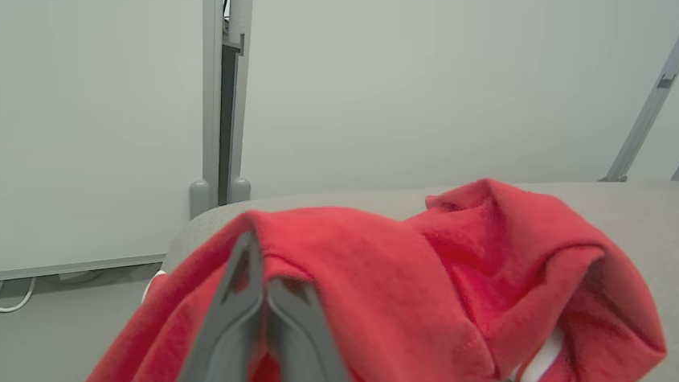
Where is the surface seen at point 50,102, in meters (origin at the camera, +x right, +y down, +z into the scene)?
(-0.441, -0.140, 0.544)

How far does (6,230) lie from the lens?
0.58 meters

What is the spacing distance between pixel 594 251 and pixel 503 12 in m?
0.75

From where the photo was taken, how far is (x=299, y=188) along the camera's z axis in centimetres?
81.7

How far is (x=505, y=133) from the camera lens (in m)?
0.99

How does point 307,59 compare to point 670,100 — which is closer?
point 307,59

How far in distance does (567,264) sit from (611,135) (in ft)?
3.73

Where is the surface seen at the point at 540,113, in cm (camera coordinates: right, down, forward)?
(45.6, -17.5, 100.8)

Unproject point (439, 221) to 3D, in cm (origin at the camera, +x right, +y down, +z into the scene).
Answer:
(6.7, 2.2, 28.8)

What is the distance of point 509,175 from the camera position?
3.465 feet

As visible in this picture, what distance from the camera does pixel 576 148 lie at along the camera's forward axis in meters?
1.13

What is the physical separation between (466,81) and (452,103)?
0.05m

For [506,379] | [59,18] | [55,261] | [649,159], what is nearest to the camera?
[506,379]

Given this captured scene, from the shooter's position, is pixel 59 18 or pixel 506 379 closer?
pixel 506 379

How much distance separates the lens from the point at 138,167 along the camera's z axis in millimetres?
648

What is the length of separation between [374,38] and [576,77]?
541 mm

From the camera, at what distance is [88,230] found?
65.3 centimetres

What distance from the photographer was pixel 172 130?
0.65 metres

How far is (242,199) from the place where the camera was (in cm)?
75.6

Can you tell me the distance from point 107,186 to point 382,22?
1.843 feet

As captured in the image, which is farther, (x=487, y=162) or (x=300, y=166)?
(x=487, y=162)

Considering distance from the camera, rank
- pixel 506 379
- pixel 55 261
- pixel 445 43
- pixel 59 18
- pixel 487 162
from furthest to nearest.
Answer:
pixel 487 162, pixel 445 43, pixel 55 261, pixel 59 18, pixel 506 379

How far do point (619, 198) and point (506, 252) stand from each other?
0.43 meters
